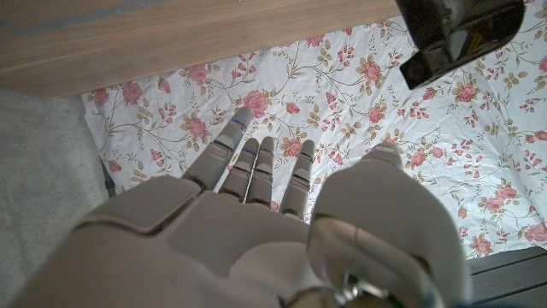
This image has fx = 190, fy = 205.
Is the gap between the camera and the surface at [472, 17] smaller than 20cm?
yes

what depth is the surface at [367, 111] at
Report lengths in cm. A rough figure will do.
62cm.

Compared with the surface at [92, 103], is the black cap at [462, 34] farther from the camera?
no

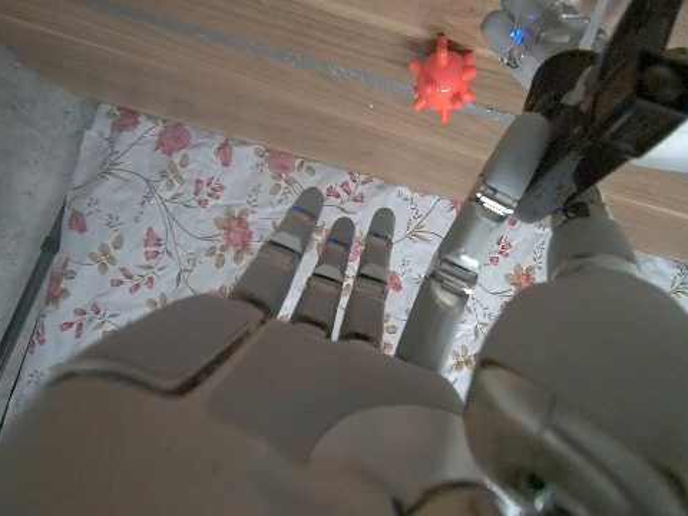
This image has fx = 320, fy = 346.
Is the gap between the camera and the surface at [328, 40] smaller than 20cm?
no

what depth is the surface at [123, 283] at
Report lengths in cm. A rough figure will do.
65cm.

Compared with the surface at [128, 85], is the red spiky stress ball at [443, 76] farther from the camera?
no

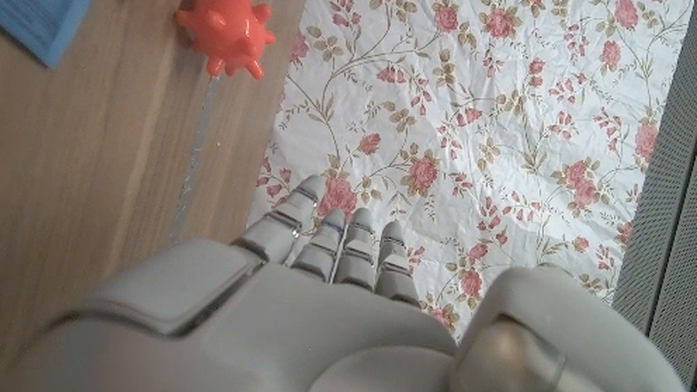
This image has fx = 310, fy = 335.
Is the gap between the camera and the surface at [85, 27] smaller than 8cm?
no

what depth is the ball at [224, 24] at
Report lengths in cm. A rough figure will do.
23cm.

Compared with the surface at [127, 97], is the surface at [683, 125] farther from the camera?
yes

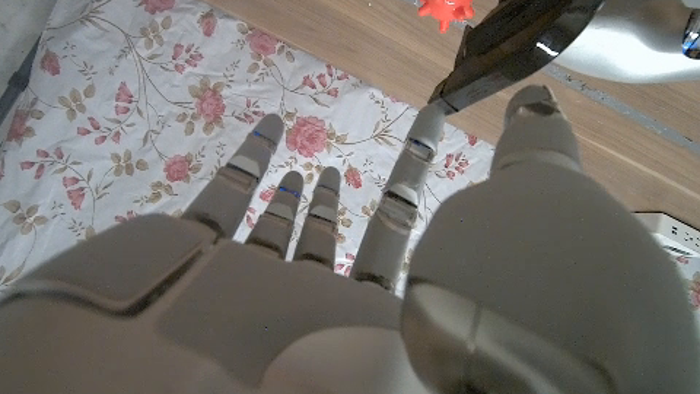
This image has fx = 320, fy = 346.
Is the gap between the camera and the surface at [350, 174] smaller than 40cm?
no

what depth is the surface at [110, 186] at
Report lengths in cm. A rough figure will do.
59cm.

